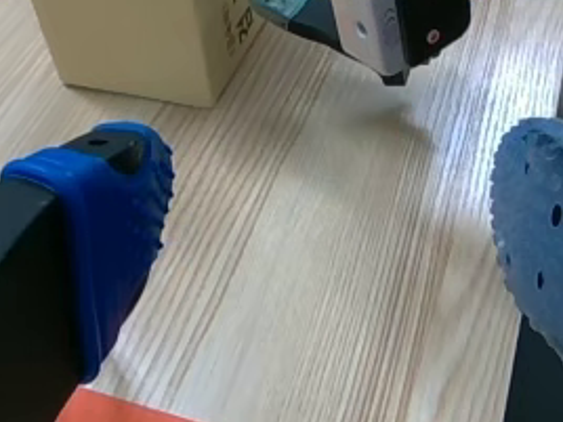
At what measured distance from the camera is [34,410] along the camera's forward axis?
110 millimetres

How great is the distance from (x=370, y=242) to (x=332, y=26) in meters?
0.102

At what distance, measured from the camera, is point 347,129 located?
42.0 cm

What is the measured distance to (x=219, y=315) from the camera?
0.359m

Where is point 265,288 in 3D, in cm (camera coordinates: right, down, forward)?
(-0.7, 3.3, 36.5)

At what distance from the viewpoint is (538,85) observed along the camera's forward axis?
42.6cm

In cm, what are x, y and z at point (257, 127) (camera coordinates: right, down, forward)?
(-1.3, -4.4, 42.8)

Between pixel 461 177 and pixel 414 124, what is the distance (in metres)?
0.041

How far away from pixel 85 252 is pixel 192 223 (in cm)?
27.8

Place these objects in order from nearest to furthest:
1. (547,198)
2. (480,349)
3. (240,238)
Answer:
(547,198) → (480,349) → (240,238)

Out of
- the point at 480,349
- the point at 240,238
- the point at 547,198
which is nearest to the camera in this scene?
the point at 547,198

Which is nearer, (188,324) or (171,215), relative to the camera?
(188,324)

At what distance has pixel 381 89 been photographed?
43.7 centimetres

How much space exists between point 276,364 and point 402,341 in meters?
0.052

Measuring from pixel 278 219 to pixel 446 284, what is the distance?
0.083m

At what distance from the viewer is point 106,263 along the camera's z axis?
0.121 meters

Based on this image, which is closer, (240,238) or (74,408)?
(74,408)

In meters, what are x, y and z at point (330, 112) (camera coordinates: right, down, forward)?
(0.026, -0.052, 0.430)

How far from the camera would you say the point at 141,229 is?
5.16 inches

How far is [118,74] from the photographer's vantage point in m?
0.443

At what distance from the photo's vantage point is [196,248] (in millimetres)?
383

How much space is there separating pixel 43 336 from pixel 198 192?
29.6 cm

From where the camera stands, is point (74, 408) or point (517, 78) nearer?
point (74, 408)
